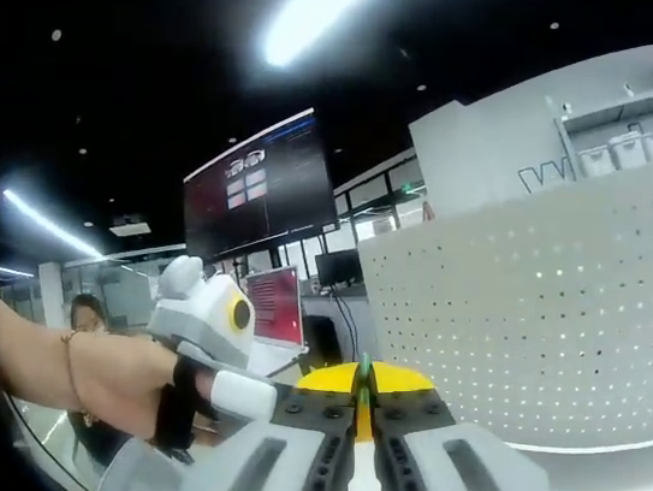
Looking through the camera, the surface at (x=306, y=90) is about 7.3 ft away.
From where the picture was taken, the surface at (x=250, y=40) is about 4.6 ft away.
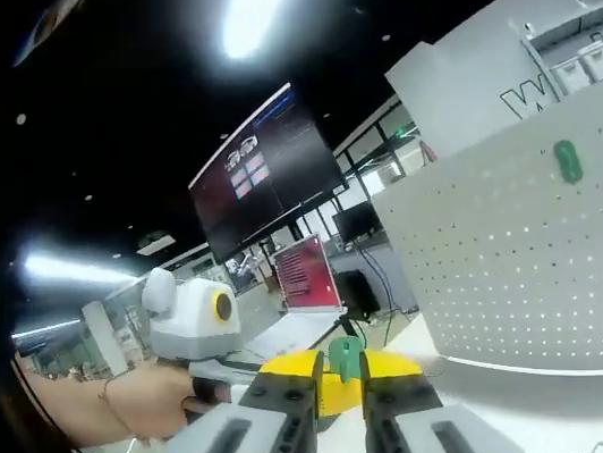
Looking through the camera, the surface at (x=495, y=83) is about 5.1 ft away.
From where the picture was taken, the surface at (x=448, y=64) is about 6.1 ft away.
